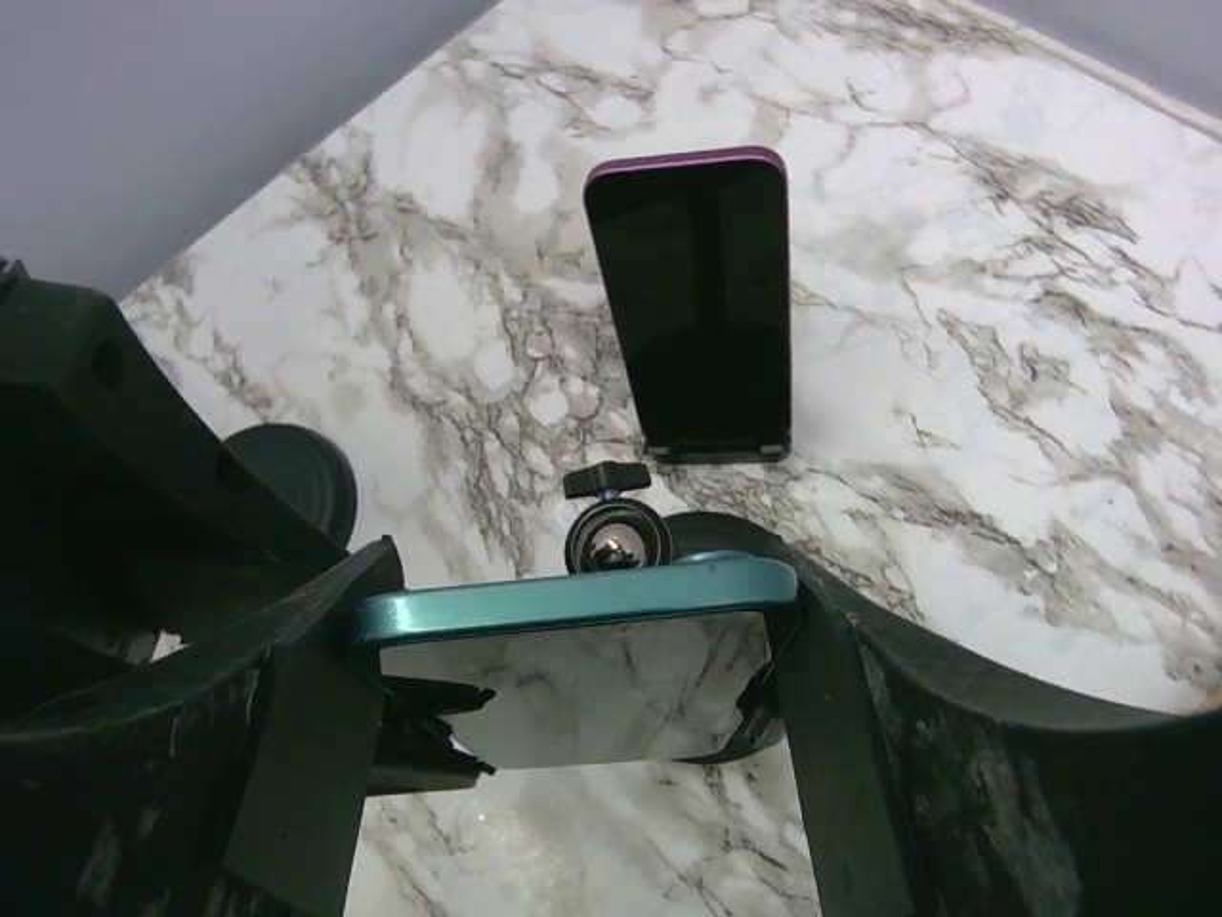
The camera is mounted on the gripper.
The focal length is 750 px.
When you look at this photo, can you tell me which of the two, the teal slab-shaped phone at (625,663) or the purple-edged phone at (690,228), is positioned farther away from the camera that took it? That would be the purple-edged phone.
How broad is the purple-edged phone at (690,228)? In cm, please. 6.9 cm
